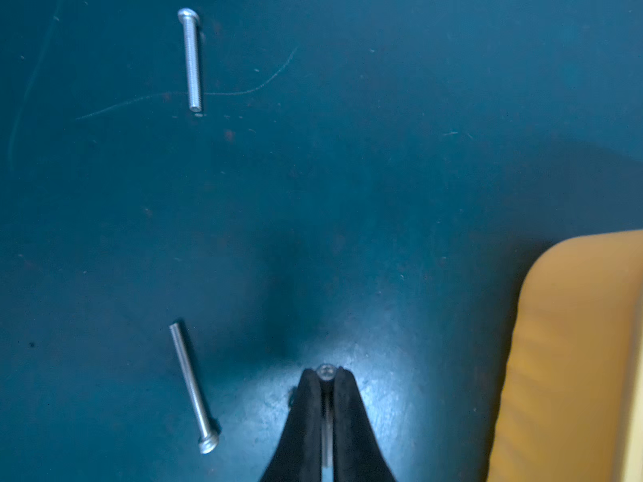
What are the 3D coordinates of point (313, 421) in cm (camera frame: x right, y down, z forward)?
(-0.2, 4.4, 7.2)

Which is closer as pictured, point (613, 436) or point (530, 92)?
point (613, 436)

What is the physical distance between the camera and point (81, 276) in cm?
12.3

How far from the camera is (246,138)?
0.432ft

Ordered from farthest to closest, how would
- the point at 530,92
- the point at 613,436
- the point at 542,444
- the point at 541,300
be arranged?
the point at 530,92
the point at 541,300
the point at 542,444
the point at 613,436

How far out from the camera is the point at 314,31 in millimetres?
136

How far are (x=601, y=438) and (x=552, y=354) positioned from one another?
3.1 cm

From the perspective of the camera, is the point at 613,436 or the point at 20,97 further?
the point at 20,97

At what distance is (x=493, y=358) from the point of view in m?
0.143

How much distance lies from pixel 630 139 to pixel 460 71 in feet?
0.376

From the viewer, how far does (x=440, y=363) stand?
140 millimetres

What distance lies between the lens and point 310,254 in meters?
0.134

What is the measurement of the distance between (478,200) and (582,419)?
9.5 cm

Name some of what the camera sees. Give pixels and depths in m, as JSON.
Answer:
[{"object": "box wall", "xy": [572, 354], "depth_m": 0.104}]

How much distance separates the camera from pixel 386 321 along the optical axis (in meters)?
0.137

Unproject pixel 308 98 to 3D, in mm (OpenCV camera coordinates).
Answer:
(-6, -68, 135)

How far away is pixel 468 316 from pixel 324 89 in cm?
13.4

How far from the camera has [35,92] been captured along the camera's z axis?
12.2cm
